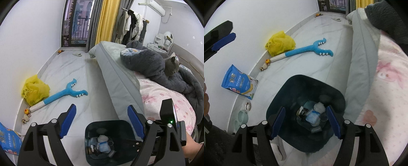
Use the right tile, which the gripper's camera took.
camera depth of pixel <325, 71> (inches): 23.4
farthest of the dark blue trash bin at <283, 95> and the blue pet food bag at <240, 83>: blue pet food bag
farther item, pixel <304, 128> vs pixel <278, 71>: pixel <278, 71>
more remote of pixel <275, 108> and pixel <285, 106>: pixel <285, 106>
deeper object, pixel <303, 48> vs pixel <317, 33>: pixel <317, 33>
